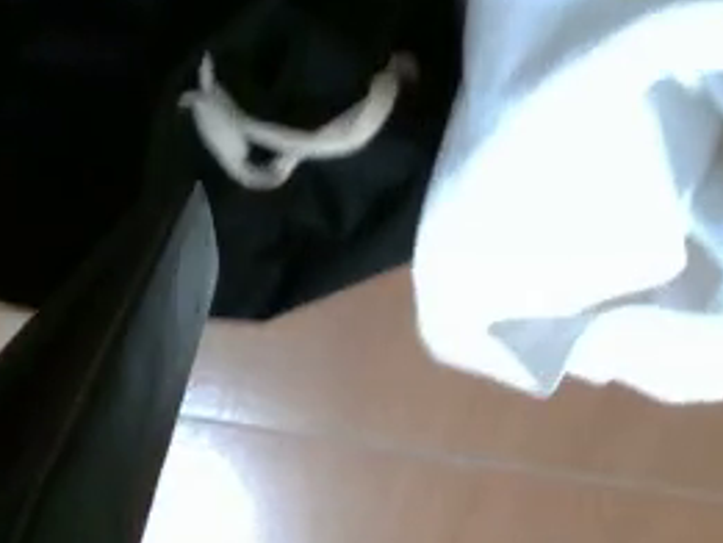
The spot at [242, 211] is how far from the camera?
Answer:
30.4 cm.
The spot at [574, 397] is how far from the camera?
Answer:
73.0 cm.
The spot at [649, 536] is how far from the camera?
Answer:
78.3 cm.
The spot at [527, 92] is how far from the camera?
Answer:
27.9 cm.
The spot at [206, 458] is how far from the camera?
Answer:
71.1 cm.
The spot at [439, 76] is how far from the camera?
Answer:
30.1 cm.
